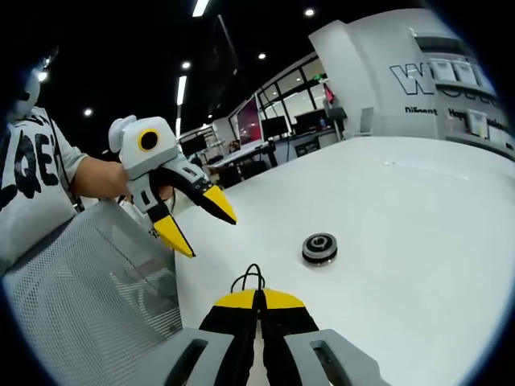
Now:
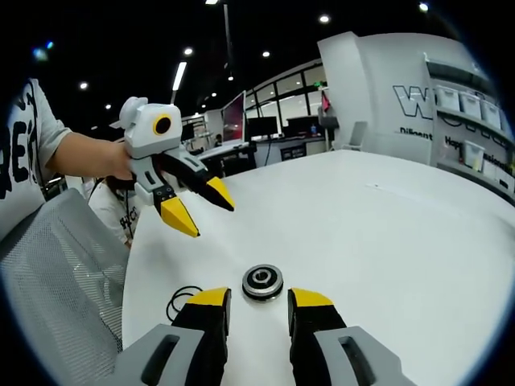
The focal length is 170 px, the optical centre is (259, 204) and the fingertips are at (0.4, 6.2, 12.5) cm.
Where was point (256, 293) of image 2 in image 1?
[314, 255]
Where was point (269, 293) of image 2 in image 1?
[326, 256]
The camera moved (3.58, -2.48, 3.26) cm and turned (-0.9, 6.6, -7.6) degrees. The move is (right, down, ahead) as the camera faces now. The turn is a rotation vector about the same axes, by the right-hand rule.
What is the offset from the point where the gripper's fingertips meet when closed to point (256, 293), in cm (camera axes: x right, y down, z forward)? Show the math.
Match in image 1: (314, 255)
Lens distortion: too large to triangulate
Depth by eye ≈ 14.8 cm
Right of the camera ≈ -0.3 cm
Down from the camera ≈ 8.6 cm
From the fingertips = (right, down, depth) − fingertips = (-0.3, 8.6, 14.8) − (0.4, 6.2, 12.5) = (-0.7, 2.4, 2.3) cm
If I closed now, would that point be between the fingertips? no
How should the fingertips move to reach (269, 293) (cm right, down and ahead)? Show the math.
Match in image 1: (326, 256)
Lens distortion: too large to triangulate
Depth by eye ≈ 14.8 cm
Right of the camera ≈ 1.0 cm
Down from the camera ≈ 8.7 cm
From the fingertips = (right, down, depth) − fingertips = (1.0, 8.7, 14.8) − (0.4, 6.2, 12.5) = (0.6, 2.5, 2.3) cm
If I closed now, would that point be between the fingertips? no
